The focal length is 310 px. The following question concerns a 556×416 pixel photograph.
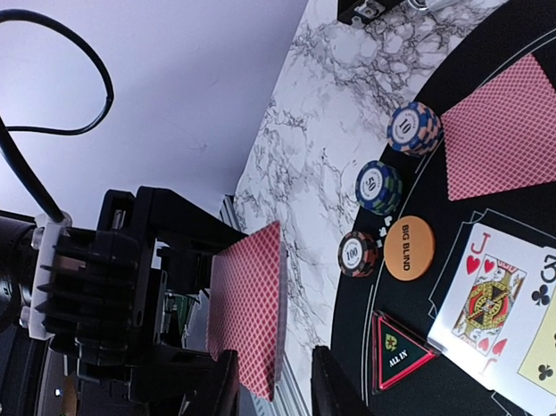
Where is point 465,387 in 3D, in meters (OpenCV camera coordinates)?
(0.119, 0.113, 0.147)

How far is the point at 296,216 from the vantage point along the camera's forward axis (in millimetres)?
390

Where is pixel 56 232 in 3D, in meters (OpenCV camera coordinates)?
(-0.065, 0.007, 0.074)

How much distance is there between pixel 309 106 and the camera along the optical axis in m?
0.411

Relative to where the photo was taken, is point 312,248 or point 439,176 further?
point 312,248

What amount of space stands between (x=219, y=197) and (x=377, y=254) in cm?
53.6

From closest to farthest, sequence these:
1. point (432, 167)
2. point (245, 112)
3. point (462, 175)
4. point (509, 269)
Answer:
point (509, 269), point (462, 175), point (432, 167), point (245, 112)

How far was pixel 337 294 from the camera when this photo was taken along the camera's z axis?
0.937 ft

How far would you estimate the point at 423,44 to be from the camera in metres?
0.230

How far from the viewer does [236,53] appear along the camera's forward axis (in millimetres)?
535

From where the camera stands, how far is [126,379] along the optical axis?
4.87 inches

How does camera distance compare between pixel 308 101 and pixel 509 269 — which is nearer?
pixel 509 269

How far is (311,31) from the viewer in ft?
1.456

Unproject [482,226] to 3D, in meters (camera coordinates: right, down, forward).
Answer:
(0.129, 0.012, 0.165)

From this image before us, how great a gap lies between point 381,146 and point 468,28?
134 millimetres

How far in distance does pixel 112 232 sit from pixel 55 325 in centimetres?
2.9

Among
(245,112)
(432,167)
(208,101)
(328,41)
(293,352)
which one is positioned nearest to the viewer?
(432,167)

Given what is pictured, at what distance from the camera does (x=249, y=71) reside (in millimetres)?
566

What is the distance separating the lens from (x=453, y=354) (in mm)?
163

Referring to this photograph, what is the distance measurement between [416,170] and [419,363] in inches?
5.69

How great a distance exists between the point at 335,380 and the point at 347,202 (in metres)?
0.244

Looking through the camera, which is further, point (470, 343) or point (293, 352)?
point (293, 352)

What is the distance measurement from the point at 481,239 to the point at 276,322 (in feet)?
0.480
